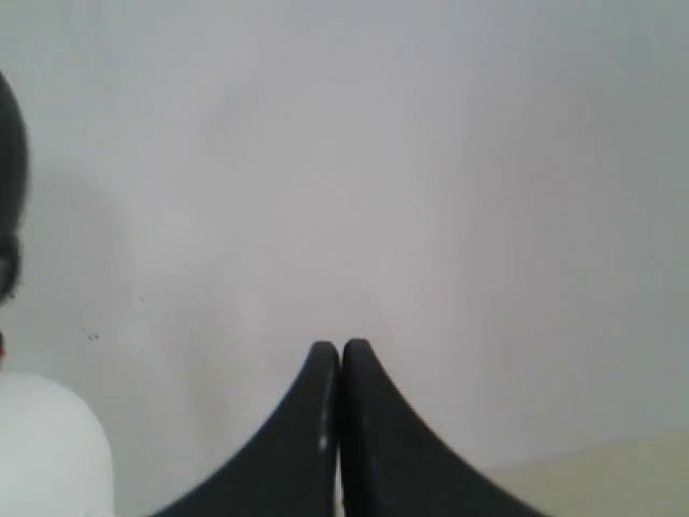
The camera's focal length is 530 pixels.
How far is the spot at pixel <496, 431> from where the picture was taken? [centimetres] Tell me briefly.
Depth: 66.2 centimeters.
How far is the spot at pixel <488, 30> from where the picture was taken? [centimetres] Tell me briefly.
Depth: 60.3 centimeters.
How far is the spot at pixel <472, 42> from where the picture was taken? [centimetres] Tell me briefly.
Depth: 60.7 centimeters.
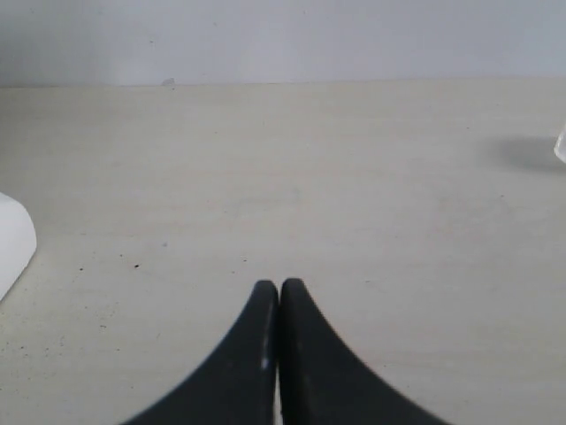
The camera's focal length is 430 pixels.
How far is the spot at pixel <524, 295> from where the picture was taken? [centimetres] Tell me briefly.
Depth: 32.6 centimeters.
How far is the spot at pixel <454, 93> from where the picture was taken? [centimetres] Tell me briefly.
Depth: 62.0 centimeters.
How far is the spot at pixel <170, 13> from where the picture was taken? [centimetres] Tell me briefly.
Depth: 62.3 centimeters.
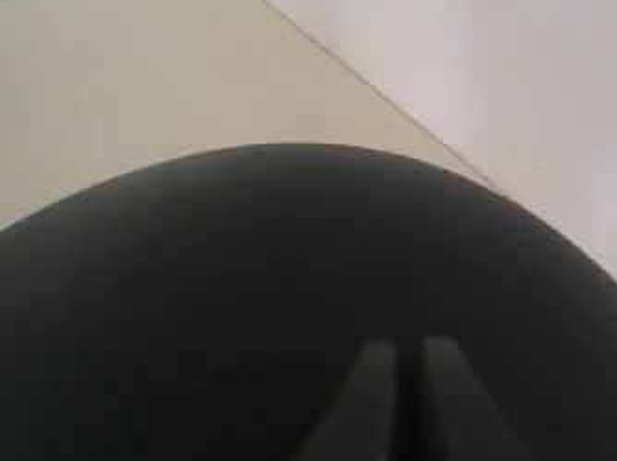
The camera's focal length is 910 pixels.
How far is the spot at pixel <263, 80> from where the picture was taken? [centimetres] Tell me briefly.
Depth: 84.1 centimeters.
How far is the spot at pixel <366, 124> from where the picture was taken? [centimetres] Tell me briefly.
Depth: 80.5 centimeters.
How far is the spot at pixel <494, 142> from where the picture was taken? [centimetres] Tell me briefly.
Depth: 73.0 centimeters.
